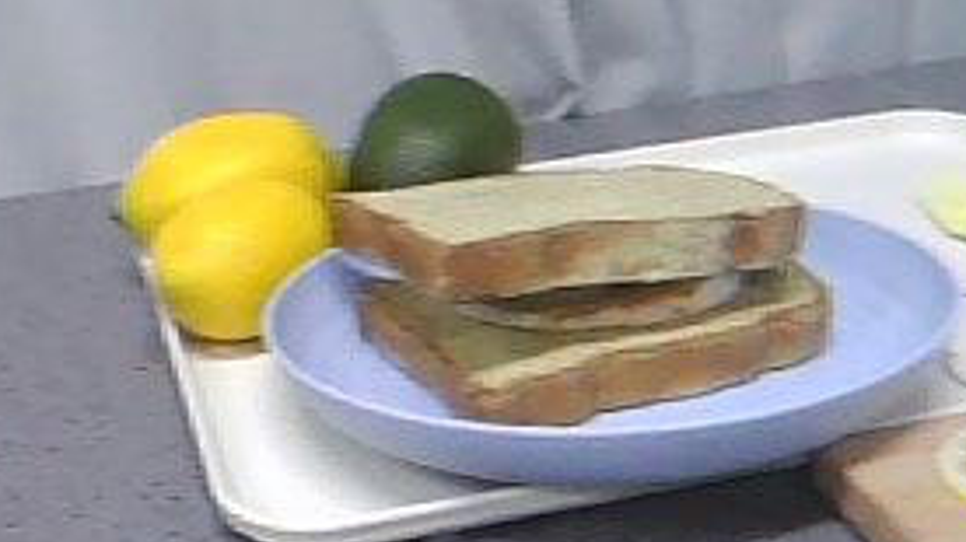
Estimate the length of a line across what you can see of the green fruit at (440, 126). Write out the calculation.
True span ≈ 6.3 cm
Endpoints: (359, 137), (516, 116)
Apparent span = √((516 - 359)² + (137 - 116)²) = 158 px
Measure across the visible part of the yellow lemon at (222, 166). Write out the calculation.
True span ≈ 8.0 cm
Endpoints: (122, 194), (321, 139)
Apparent span = √((321 - 122)² + (194 - 139)²) = 206 px
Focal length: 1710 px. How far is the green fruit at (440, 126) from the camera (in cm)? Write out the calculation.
Depth = focal length · true span / apparent span = 1710 · 6.3 / 158 = 68.2 cm
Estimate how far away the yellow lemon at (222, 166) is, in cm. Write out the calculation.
Depth = focal length · true span / apparent span = 1710 · 8.0 / 206 = 66.4 cm
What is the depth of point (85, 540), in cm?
51.8
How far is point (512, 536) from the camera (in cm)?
50.3
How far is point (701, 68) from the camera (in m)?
0.854
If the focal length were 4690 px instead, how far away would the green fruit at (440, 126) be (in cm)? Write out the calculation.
Depth = focal length · true span / apparent span = 4690 · 6.3 / 158 = 187.0 cm
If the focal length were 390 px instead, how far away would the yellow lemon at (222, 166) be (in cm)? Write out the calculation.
Depth = focal length · true span / apparent span = 390 · 8.0 / 206 = 15.1 cm
